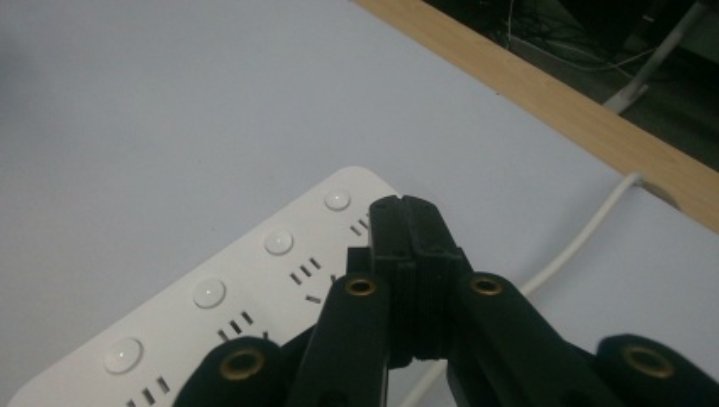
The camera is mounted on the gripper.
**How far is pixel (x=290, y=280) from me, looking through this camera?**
~7.5 in

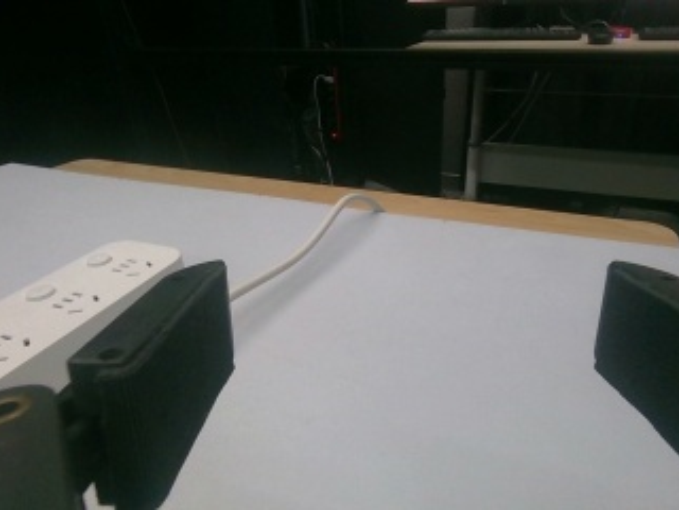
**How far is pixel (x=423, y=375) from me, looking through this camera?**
~9.9 in

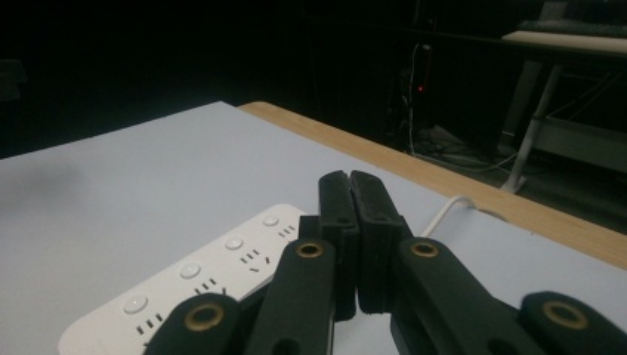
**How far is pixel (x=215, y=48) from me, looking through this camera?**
~42.4 in

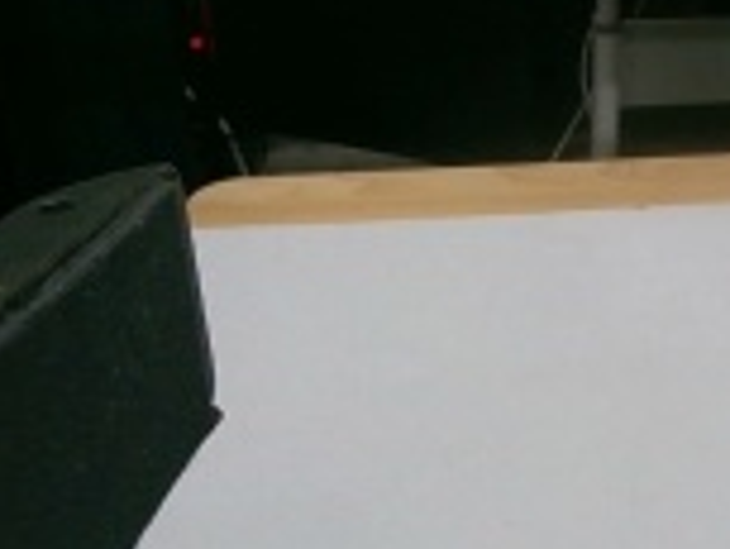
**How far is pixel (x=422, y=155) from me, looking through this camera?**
~86.3 in

